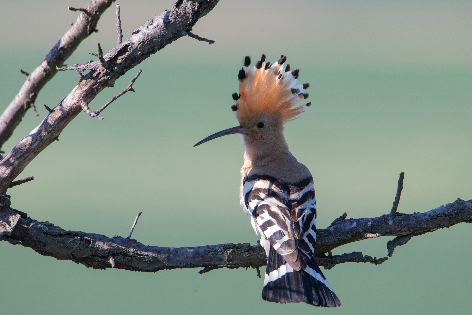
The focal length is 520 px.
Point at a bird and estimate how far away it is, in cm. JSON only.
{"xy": [278, 183], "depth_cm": 52.5}
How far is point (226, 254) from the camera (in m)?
0.466
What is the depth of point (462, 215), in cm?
46.2
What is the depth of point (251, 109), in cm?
56.2
